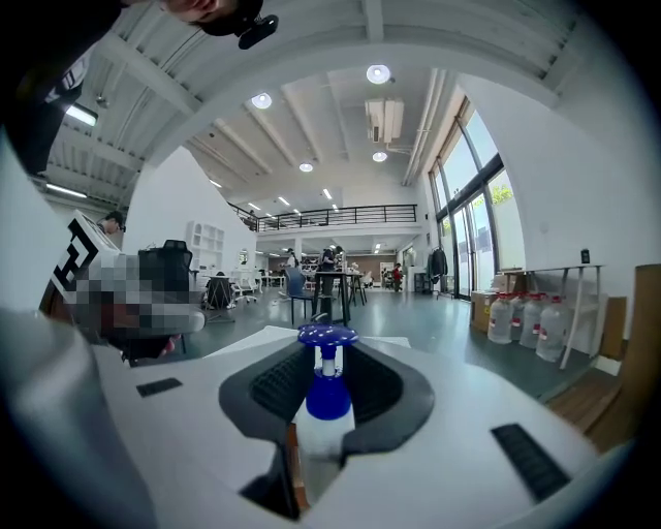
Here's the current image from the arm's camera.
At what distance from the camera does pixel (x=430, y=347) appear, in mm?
1298

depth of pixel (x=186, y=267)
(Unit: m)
1.761

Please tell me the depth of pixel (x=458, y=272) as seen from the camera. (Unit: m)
3.465

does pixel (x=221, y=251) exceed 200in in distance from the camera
No

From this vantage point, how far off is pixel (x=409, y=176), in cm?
529.0

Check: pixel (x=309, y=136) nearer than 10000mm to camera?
Yes

